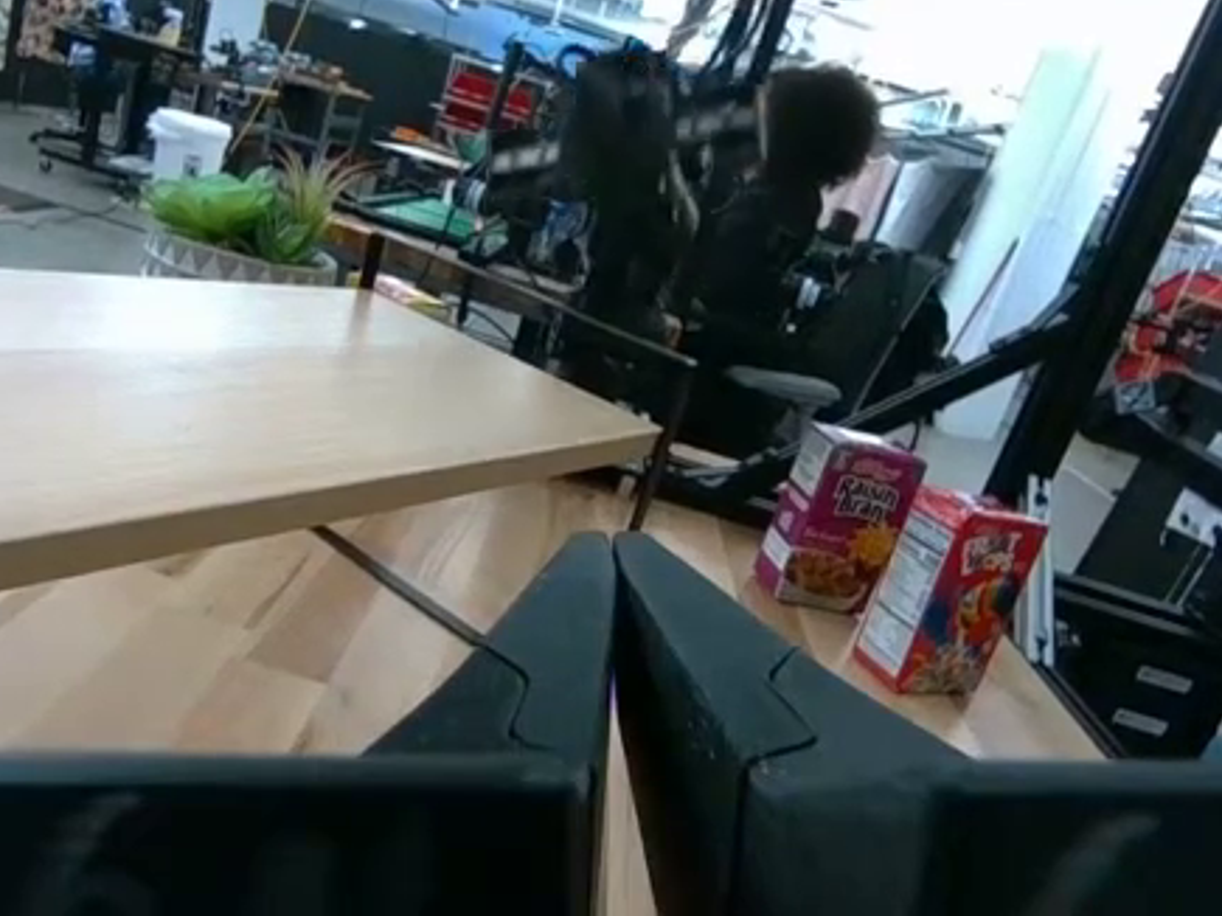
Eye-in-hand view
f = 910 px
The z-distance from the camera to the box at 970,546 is 53.7 centimetres.
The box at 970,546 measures 8.3 centimetres across.
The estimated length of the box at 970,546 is 12.7 centimetres.
